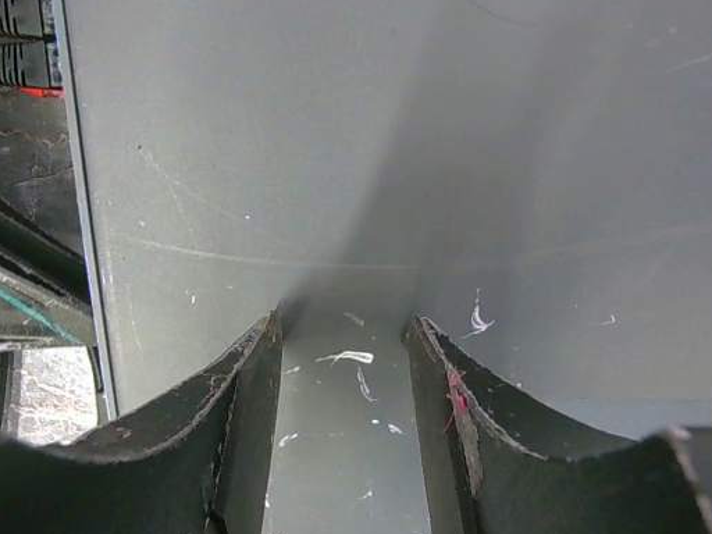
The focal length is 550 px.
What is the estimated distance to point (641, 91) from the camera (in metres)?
0.136

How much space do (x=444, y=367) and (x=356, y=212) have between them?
0.056 m

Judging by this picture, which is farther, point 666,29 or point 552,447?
point 666,29

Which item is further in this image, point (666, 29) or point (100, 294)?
point (100, 294)

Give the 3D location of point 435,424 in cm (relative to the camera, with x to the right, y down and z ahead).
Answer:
(1.6, 3.1, 10.8)

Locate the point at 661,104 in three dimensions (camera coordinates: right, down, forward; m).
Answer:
(0.078, -0.041, 0.137)

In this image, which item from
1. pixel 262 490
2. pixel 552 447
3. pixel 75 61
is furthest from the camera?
pixel 75 61

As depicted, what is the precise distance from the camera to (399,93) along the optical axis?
0.138 metres

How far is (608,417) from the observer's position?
6.31 inches

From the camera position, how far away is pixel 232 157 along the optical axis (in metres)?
0.143

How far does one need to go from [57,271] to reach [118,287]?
2.9 centimetres

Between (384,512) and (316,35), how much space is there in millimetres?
140

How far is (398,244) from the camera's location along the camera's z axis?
148mm

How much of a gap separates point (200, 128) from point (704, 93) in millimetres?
129

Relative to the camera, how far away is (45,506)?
0.041 m

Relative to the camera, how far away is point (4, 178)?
0.191m

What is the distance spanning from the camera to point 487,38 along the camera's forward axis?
0.439 ft

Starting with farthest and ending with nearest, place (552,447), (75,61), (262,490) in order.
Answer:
(75,61)
(262,490)
(552,447)

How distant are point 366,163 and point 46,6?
0.325ft

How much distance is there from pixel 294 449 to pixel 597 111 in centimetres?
12.7

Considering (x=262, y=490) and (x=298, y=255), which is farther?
(x=298, y=255)

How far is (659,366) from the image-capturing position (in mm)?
156

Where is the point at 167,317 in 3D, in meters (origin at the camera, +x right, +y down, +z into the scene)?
(-0.054, 0.015, 0.156)
